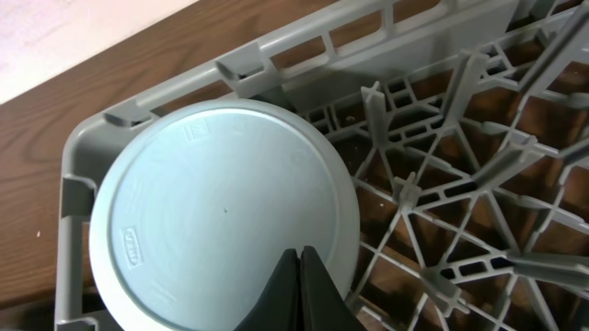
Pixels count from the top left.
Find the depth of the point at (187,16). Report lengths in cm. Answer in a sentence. From the viewpoint of this photo, the point at (187,16) is 35.9cm away.
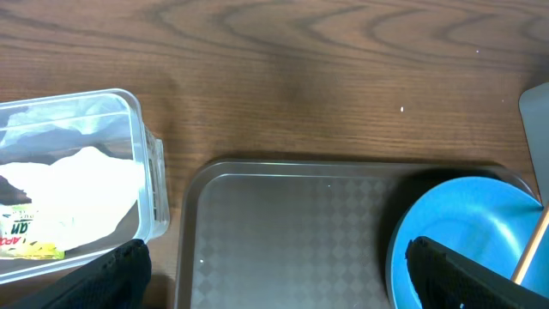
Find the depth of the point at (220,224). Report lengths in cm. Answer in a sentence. From the viewpoint of this photo, the point at (220,224) is 30.0cm away.
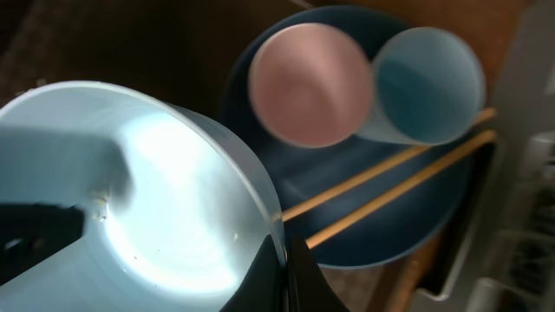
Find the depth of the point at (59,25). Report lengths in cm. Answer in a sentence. From the viewpoint of this photo, the point at (59,25) is 24.5cm away.
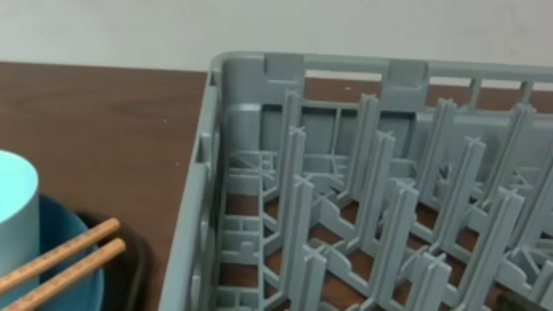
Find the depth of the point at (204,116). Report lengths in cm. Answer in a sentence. From the viewpoint of this photo, the point at (204,116) is 30.3cm away.
